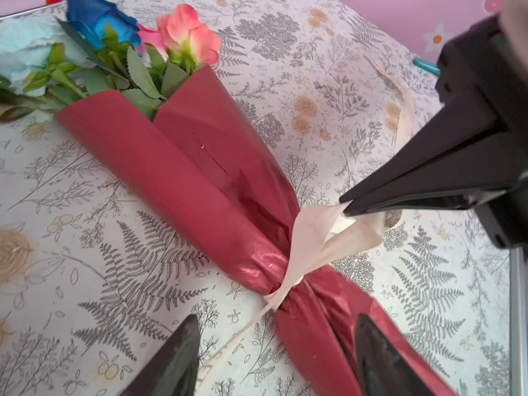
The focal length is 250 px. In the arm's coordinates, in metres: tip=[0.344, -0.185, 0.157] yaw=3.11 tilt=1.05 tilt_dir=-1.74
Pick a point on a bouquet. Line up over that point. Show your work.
Bouquet: at (127, 84)
Going straight down, the gripper lands at: (236, 343)
Error right in the picture ~ -0.137 m
Error up in the picture ~ 0.214 m
Picture right, in the arm's axes = (cos(yaw), sin(yaw)) = (cos(3.11), sin(3.11)) = (-1.000, 0.032)
Picture up, in the arm's axes = (-sin(yaw), cos(yaw)) = (-0.032, -1.000)
Move = error right * picture right + error up * picture up = -0.137 * (-1.000, 0.032) + 0.214 * (-0.032, -1.000) = (0.130, -0.218) m
Target = tip + move = (0.344, -0.185) + (0.130, -0.218) = (0.474, -0.403) m
Distance to move = sqrt(0.130**2 + (-0.218)**2) = 0.254 m
Already lined up (within 0.02 m)? 0.254 >= 0.02, so no
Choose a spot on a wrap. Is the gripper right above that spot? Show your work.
Wrap: at (194, 161)
Going straight down, the gripper lands at: (236, 343)
Error right in the picture ~ -0.056 m
Error up in the picture ~ 0.134 m
Picture right, in the arm's axes = (cos(yaw), sin(yaw)) = (cos(3.11), sin(3.11)) = (-1.000, 0.032)
Picture up, in the arm's axes = (-sin(yaw), cos(yaw)) = (-0.032, -1.000)
Move = error right * picture right + error up * picture up = -0.056 * (-1.000, 0.032) + 0.134 * (-0.032, -1.000) = (0.052, -0.136) m
Target = tip + move = (0.344, -0.185) + (0.052, -0.136) = (0.396, -0.321) m
Distance to move = sqrt(0.052**2 + (-0.136)**2) = 0.146 m
Lined up (within 0.02 m)? 0.146 >= 0.02, so no
